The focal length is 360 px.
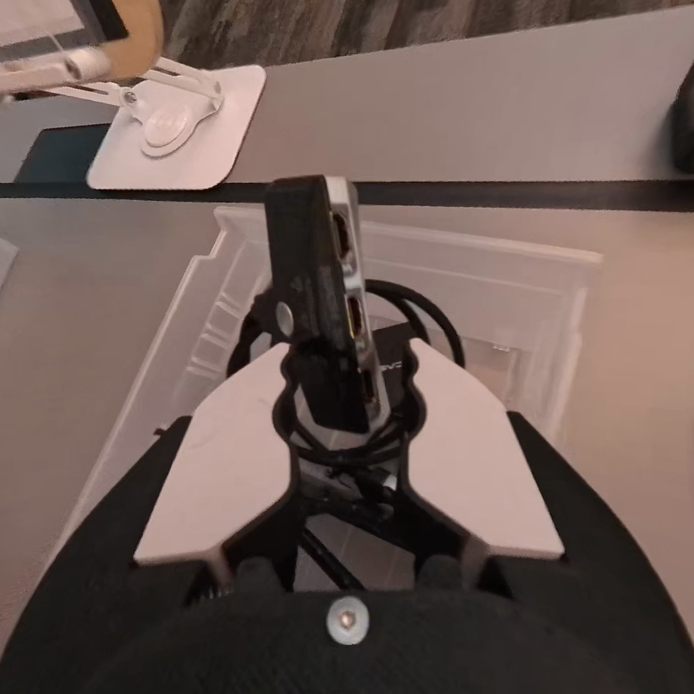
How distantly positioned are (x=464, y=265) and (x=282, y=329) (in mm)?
105

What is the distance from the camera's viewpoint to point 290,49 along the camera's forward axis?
166.2cm

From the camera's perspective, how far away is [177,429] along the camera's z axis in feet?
0.289

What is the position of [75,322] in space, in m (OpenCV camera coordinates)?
(-0.299, -0.023, 0.405)

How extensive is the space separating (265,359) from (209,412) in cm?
2.8

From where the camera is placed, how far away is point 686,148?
0.238 metres

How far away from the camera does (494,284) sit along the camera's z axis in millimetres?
197

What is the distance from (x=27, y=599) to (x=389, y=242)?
422mm

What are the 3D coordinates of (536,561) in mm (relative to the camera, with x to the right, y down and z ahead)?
(32, 36, 58)

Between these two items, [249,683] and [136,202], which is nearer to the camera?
[249,683]

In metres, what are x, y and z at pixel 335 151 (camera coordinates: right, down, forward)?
(-0.011, -0.185, 0.361)

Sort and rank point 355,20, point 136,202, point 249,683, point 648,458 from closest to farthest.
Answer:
point 249,683 → point 648,458 → point 136,202 → point 355,20

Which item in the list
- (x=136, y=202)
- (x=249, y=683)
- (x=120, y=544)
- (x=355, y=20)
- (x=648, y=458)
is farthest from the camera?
(x=355, y=20)

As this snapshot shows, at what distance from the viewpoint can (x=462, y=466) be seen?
0.250 feet

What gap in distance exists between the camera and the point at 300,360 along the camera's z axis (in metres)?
0.144

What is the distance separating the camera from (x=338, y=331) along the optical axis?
13.1 centimetres

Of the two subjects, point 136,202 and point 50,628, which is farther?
point 136,202

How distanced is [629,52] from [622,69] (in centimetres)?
1.7

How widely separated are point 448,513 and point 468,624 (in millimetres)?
21

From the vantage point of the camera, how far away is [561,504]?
6.8cm

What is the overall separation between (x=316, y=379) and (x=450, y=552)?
89 millimetres

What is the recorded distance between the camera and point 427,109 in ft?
1.120
